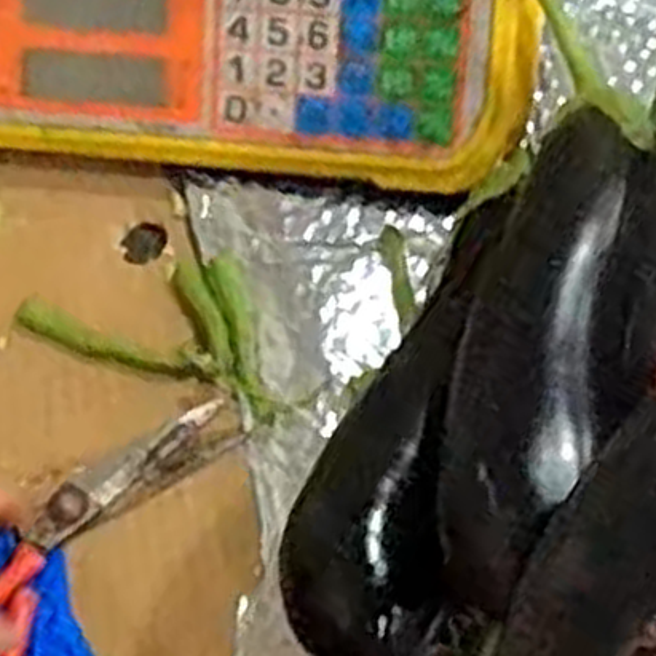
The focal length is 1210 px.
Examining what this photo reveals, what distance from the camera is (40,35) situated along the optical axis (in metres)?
0.52

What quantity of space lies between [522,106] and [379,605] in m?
0.21

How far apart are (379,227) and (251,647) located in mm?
176

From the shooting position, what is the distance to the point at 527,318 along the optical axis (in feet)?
1.37

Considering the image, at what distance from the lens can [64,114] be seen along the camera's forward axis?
1.735 ft

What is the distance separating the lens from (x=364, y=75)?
1.617ft

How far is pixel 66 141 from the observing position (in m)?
0.54

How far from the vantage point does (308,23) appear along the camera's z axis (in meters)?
0.49

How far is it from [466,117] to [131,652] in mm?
245

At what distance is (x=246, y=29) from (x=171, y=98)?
45 mm

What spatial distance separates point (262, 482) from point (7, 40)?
0.729 feet

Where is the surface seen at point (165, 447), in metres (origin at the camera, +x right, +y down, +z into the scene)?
(-0.065, 0.046, 0.494)

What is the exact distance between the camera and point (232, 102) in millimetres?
508

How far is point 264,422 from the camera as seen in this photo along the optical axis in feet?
1.62

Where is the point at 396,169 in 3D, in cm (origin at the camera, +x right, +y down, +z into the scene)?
(2.9, -6.6, 49.9)

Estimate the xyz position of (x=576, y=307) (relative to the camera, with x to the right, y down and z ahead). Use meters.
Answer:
(0.085, -0.007, 0.412)

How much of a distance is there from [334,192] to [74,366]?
0.13 m

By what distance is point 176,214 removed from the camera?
0.54 metres
